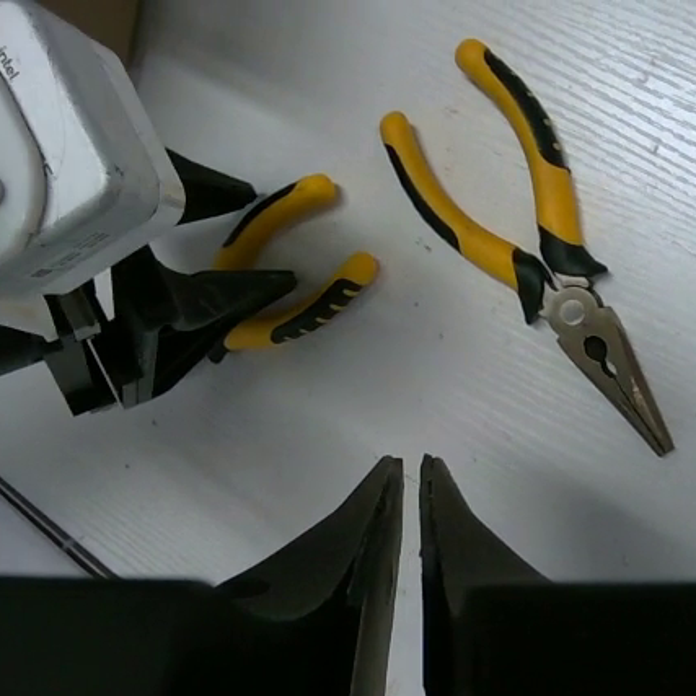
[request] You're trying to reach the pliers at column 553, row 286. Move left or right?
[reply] Right
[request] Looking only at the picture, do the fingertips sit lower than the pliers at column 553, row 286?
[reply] Yes
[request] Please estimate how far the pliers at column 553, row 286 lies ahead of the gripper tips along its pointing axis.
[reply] 3.8in
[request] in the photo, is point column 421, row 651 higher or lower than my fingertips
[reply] Lower
